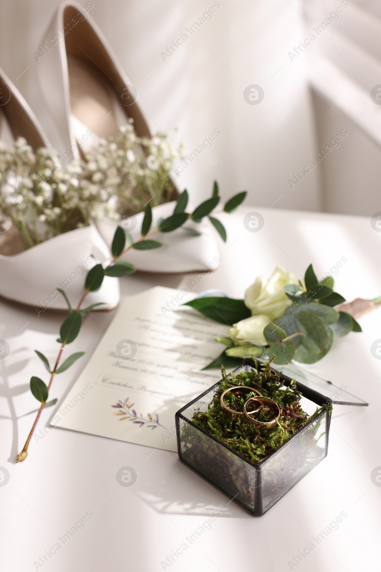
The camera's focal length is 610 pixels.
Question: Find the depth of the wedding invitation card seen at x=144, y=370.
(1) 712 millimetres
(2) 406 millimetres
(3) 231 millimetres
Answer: (2)

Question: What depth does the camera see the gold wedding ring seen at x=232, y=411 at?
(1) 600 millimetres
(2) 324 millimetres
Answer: (2)

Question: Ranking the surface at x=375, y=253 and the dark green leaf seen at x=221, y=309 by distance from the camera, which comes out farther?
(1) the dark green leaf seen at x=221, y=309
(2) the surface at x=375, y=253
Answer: (2)

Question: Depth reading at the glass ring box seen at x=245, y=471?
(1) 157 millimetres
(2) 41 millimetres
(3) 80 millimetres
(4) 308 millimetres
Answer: (4)

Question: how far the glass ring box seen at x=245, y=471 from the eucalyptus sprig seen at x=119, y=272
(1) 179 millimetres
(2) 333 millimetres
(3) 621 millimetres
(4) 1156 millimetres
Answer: (1)

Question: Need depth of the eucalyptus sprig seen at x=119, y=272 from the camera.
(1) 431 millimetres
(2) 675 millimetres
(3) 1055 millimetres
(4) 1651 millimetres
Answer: (1)

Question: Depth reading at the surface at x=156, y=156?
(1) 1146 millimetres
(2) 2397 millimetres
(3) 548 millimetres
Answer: (3)

